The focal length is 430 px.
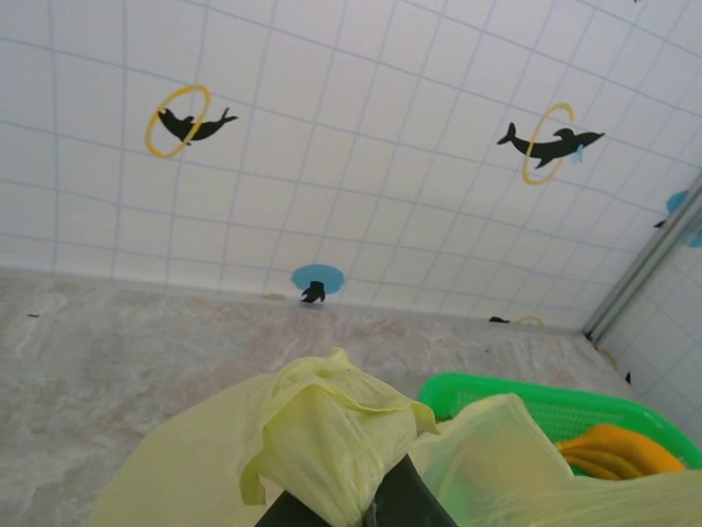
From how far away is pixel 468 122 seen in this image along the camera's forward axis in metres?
0.62

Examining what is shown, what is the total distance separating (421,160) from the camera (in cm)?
63.4

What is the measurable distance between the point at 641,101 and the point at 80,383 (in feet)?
2.80

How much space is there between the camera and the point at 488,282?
803mm

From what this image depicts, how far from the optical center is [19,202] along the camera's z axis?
0.54m

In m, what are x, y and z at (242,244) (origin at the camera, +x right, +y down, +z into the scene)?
(-0.161, -0.032, 0.649)

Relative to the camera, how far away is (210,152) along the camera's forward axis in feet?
1.84

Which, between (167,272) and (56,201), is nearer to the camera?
(56,201)

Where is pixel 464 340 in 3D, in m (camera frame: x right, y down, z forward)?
(0.198, 0.130, 0.742)

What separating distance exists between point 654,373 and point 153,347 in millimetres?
884

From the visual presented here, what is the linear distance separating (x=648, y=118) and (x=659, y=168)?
0.11 meters

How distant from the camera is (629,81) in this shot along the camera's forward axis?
632 mm

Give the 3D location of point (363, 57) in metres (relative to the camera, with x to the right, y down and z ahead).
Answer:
(0.017, -0.260, 0.536)

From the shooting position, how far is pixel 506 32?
0.56 metres

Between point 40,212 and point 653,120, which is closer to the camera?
point 40,212

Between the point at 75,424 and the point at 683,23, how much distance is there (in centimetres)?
91.2

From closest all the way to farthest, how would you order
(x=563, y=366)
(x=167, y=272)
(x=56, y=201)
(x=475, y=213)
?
(x=56, y=201)
(x=167, y=272)
(x=475, y=213)
(x=563, y=366)

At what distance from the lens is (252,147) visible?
57.0 cm

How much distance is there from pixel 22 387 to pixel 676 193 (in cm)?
102.5

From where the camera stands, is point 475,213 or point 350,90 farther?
point 475,213

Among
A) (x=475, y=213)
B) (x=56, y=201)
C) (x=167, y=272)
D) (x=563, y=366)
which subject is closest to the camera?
(x=56, y=201)

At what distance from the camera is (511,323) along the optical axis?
876 mm

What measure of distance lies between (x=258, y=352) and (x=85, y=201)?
303mm
